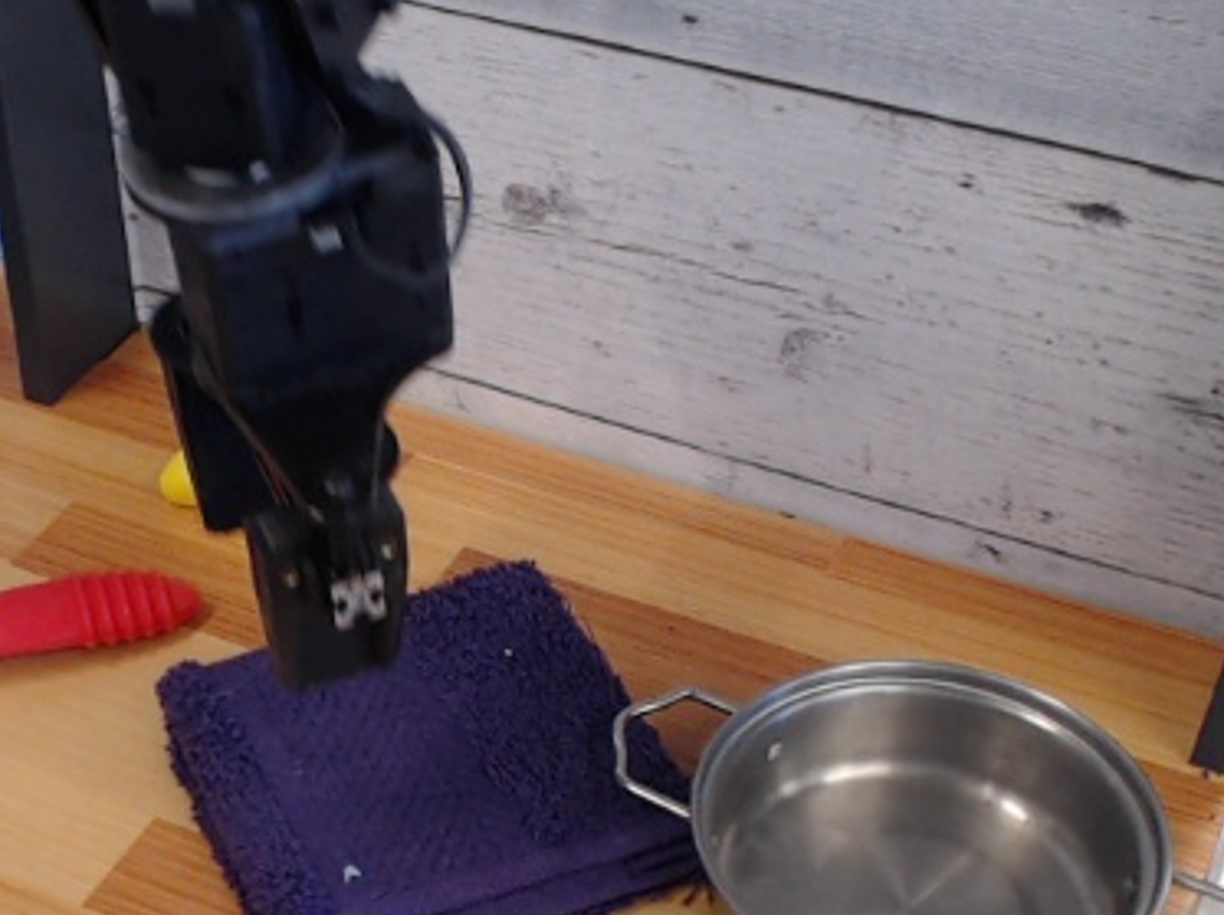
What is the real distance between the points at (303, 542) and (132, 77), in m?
0.088
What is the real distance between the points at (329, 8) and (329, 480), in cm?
8.0
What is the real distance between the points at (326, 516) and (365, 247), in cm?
5.0
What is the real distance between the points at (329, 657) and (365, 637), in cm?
0.9
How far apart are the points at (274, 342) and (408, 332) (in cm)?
2.8
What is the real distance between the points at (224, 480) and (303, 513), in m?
0.074
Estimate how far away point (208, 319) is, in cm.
37.8
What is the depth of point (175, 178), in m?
0.350
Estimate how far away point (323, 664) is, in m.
0.406
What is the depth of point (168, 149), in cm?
35.1
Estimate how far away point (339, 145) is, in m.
0.357
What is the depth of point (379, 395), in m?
0.378
